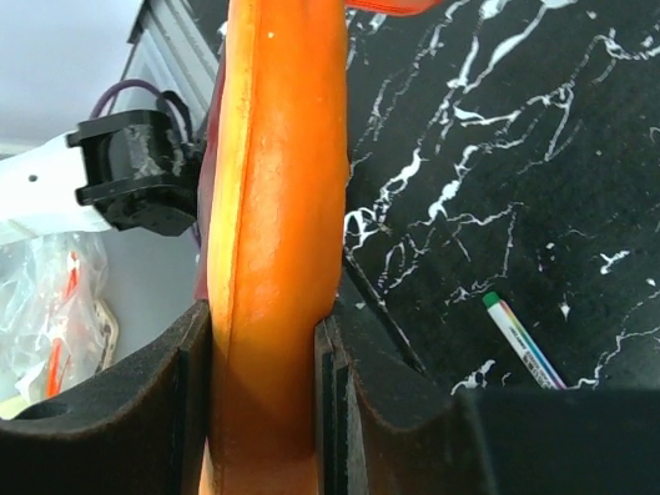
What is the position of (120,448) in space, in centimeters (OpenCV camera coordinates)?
(-2.6, 2.5, 6.6)

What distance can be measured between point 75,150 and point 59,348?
1.385 ft

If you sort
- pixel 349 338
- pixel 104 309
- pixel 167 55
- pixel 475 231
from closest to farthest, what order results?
pixel 349 338, pixel 475 231, pixel 167 55, pixel 104 309

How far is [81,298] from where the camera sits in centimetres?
69.8

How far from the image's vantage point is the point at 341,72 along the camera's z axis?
0.126 meters

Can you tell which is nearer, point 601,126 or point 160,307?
point 601,126

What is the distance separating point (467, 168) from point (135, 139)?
0.225 meters

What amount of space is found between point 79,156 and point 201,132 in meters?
0.179

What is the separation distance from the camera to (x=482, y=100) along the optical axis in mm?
324

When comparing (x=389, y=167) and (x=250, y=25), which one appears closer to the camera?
(x=250, y=25)

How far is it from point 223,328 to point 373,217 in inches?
10.79

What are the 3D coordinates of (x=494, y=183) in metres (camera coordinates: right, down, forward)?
(0.095, -0.037, 0.320)

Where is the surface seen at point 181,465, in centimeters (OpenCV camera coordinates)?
(-2.9, 4.3, 10.4)

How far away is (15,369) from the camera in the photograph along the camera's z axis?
0.737 metres

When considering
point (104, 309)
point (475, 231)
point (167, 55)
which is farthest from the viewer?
point (104, 309)

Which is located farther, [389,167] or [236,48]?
[389,167]

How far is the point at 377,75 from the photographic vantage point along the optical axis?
0.381m

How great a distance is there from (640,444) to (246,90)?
101mm

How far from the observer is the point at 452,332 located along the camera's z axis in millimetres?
339

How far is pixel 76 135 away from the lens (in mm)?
375

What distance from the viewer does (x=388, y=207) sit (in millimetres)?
375

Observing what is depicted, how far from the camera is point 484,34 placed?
1.061 ft

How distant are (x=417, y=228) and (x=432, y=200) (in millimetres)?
21
